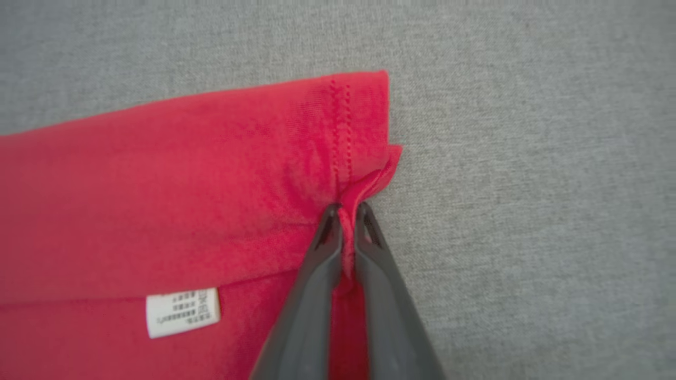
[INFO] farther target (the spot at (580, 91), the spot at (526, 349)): spot at (580, 91)
